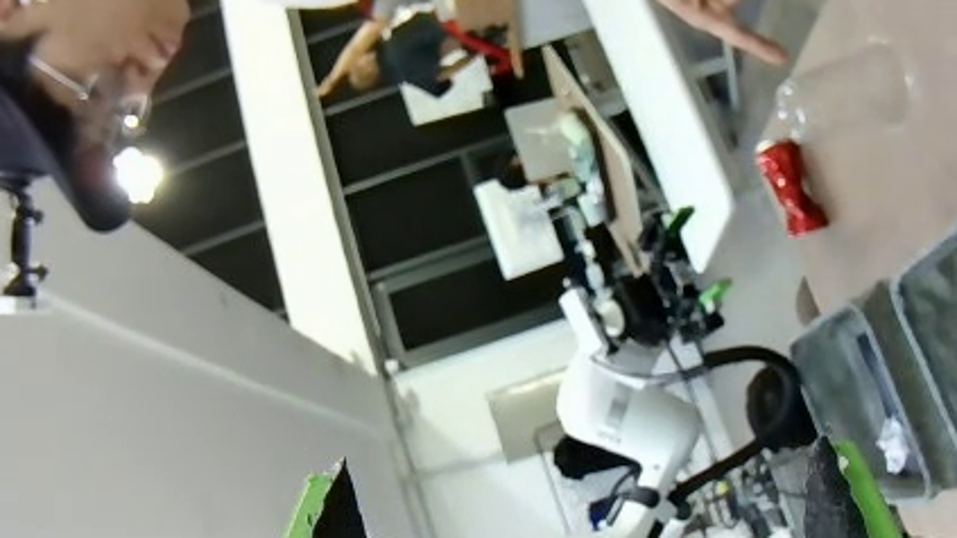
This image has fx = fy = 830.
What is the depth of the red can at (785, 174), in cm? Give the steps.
Actual size ≈ 12.0 cm
Endpoints: (773, 141), (808, 231)
Size in the image = √((808 - 773)² + (231 - 141)²) = 97 px
Depth = focal length · actual size / size in the image = 830 · 12.0 / 97 = 102.7 cm
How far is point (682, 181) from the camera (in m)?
2.368
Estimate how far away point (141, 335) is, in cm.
271.6
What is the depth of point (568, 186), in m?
3.437
